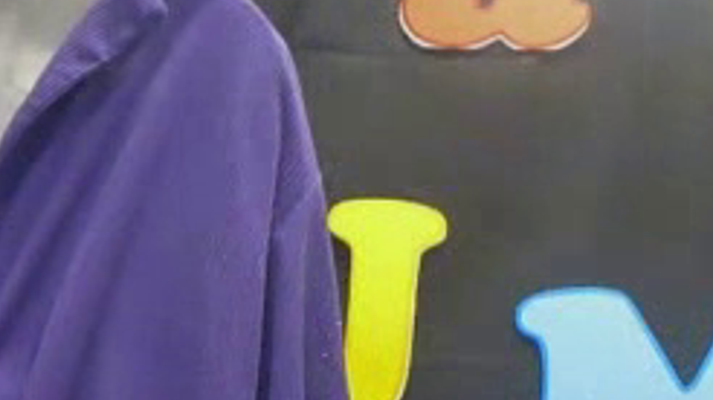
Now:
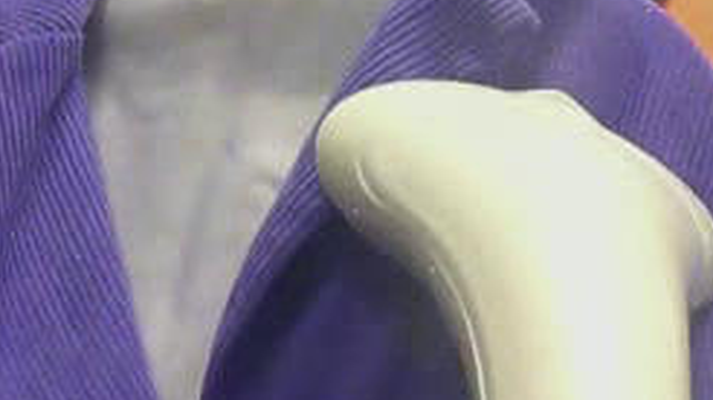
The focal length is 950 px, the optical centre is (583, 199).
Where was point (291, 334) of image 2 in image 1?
[21, 176]
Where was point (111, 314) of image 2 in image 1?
out of view
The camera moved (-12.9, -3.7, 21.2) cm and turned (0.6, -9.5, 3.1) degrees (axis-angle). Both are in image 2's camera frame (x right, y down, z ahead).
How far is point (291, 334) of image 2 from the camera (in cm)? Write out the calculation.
Match in image 1: (21, 176)
Lens distortion: too large to triangulate
Depth by eye ~ 24.2 cm
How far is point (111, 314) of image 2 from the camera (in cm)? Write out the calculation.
Match in image 1: out of view, so can't triangulate
Depth by eye ~ 25.6 cm
